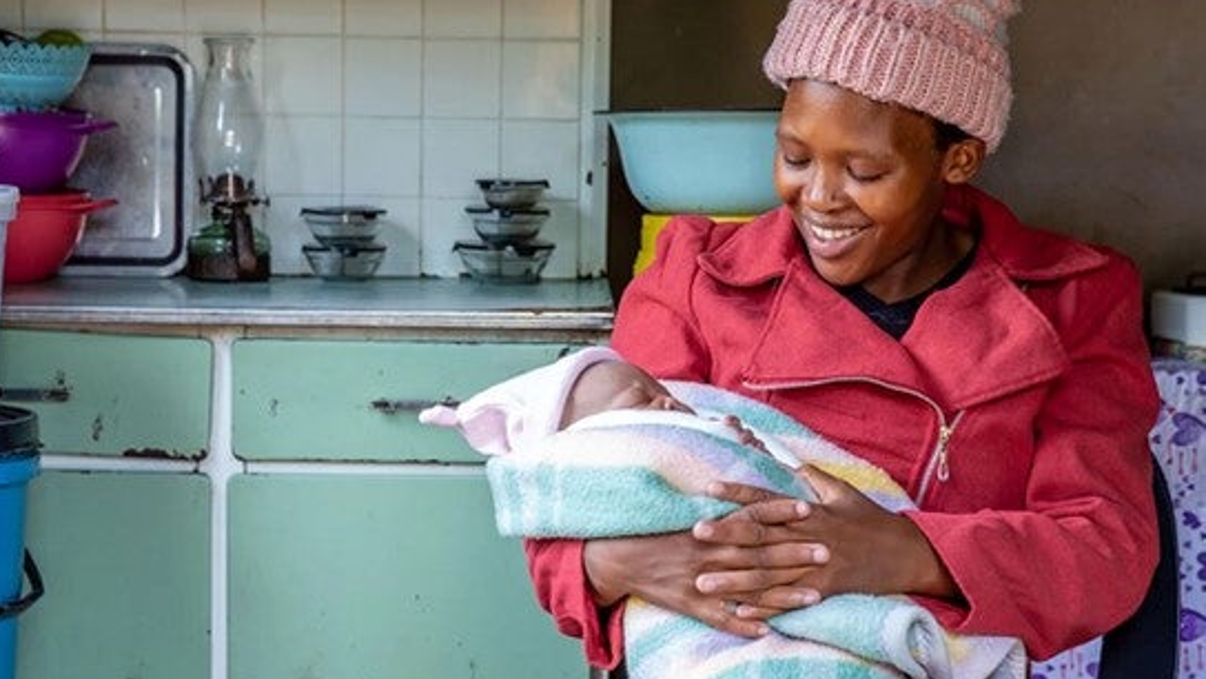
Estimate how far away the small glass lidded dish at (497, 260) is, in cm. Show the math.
Opposite edges: (452, 250), (554, 251)
Real size ≈ 18.2 cm
Size in pixels = √((554 − 452)² + (251 − 250)²) = 102 px
Focal length ≈ 1970 px
Distance = focal length × real size ÷ size in pixels = 1970 × 18.2 ÷ 102 = 351.5 cm
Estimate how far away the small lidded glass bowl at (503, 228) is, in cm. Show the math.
Opposite edges: (467, 214), (550, 216)
Real size ≈ 14.7 cm
Size in pixels = √((550 − 467)² + (216 − 214)²) = 83 px
Distance = focal length × real size ÷ size in pixels = 1970 × 14.7 ÷ 83 = 348.9 cm
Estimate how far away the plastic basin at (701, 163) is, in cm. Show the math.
Opposite edges: (603, 115), (777, 115)
Real size ≈ 28.5 cm
Size in pixels = 777 − 603 = 174 px
Distance = focal length × real size ÷ size in pixels = 1970 × 28.5 ÷ 174 = 322.7 cm
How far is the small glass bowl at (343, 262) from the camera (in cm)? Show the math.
Opposite edges: (301, 251), (386, 251)
Real size ≈ 15.4 cm
Size in pixels = 386 − 301 = 85 px
Distance = focal length × real size ÷ size in pixels = 1970 × 15.4 ÷ 85 = 356.9 cm
